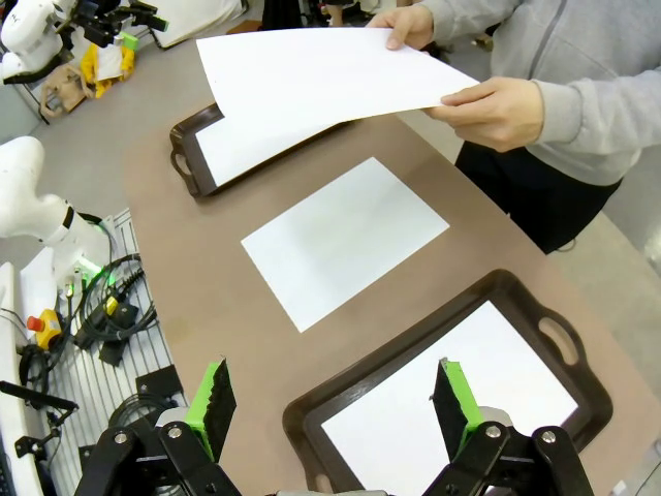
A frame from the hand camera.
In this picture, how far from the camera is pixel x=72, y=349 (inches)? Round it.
30 inches.
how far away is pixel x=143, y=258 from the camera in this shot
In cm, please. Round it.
67 centimeters.
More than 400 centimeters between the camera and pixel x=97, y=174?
No.
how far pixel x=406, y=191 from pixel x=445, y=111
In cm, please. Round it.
27 centimeters.
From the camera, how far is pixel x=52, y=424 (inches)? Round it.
24 inches.
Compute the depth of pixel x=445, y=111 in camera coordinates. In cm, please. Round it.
38 centimeters.
